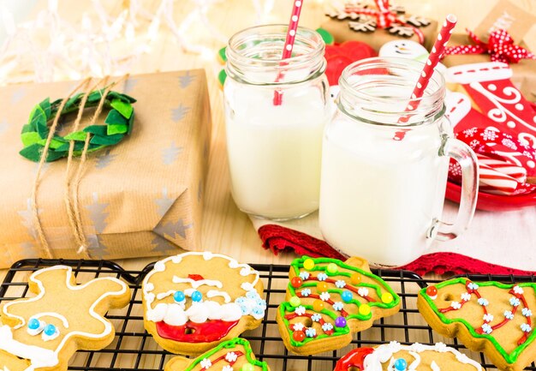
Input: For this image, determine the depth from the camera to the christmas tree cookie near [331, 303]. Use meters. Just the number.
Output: 0.607
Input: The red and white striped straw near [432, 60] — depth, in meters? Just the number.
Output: 0.587
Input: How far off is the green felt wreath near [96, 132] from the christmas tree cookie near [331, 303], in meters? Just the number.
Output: 0.200
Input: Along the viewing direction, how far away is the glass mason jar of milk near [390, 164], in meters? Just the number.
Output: 0.620
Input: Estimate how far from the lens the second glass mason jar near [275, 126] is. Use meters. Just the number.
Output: 0.665
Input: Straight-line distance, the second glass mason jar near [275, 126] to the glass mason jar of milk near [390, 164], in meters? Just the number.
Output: 0.086
